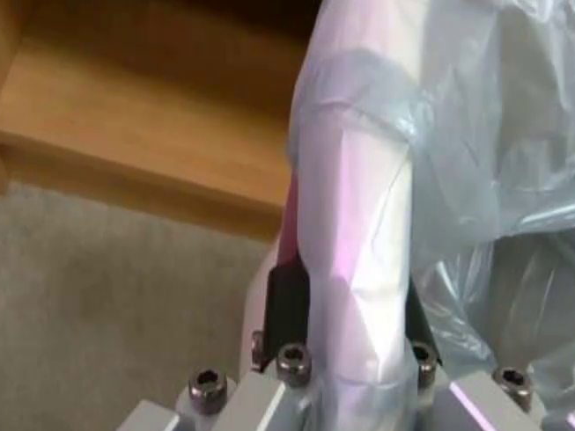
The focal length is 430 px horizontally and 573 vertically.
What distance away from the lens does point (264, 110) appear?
475 millimetres

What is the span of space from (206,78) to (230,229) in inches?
4.85

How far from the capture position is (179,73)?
458 millimetres

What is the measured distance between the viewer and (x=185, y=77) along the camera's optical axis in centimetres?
45.8

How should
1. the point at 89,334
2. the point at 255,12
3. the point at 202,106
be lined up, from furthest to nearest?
the point at 255,12, the point at 202,106, the point at 89,334

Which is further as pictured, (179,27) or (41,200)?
(179,27)

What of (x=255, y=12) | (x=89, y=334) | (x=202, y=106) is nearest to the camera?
(x=89, y=334)

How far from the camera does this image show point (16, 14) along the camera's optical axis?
0.391 meters

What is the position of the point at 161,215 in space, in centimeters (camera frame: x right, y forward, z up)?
(-13.1, 45.1, 0.0)

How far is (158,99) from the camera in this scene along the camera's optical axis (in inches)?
17.03

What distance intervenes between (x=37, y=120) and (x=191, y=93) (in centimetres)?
14.3

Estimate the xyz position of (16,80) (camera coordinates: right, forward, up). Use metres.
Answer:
(-0.242, 0.388, 0.090)

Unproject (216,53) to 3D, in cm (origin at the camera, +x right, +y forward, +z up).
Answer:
(-8.0, 48.9, 13.6)

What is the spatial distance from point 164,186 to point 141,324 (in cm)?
10.1

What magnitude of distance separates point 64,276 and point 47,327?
0.129 feet

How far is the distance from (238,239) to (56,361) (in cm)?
19.3

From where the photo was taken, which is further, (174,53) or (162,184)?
(174,53)

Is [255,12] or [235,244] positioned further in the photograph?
[255,12]

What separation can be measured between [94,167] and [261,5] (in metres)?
0.273

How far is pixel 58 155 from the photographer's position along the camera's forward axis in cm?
37.9

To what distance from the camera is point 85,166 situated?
16.05 inches

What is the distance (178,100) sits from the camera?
44.1cm

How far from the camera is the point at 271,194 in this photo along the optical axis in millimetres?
428
